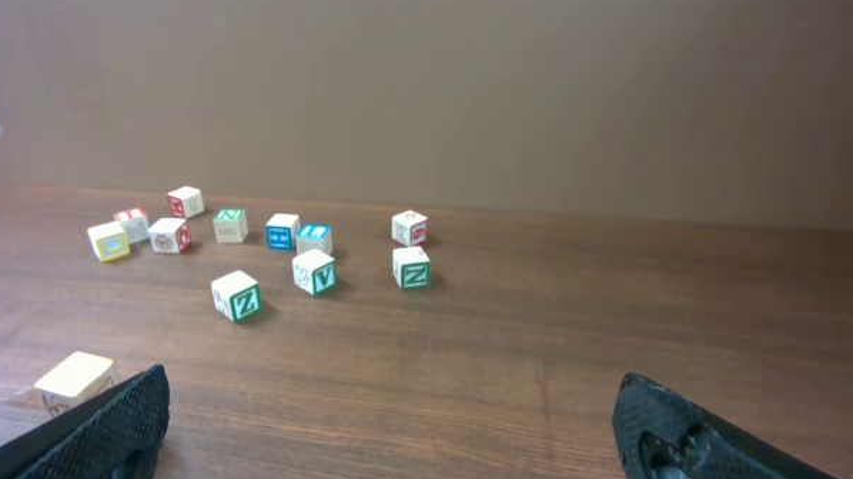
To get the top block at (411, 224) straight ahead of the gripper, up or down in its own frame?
down
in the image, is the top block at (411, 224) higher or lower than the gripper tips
higher
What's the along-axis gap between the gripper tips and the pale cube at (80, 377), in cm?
13.9 centimeters
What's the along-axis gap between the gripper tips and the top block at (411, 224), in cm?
40.6 centimeters
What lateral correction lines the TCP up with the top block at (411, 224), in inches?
right: 0.8 inches
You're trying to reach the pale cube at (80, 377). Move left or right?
left
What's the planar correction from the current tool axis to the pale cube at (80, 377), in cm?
left: 18.7 centimeters and down: 12.5 centimeters
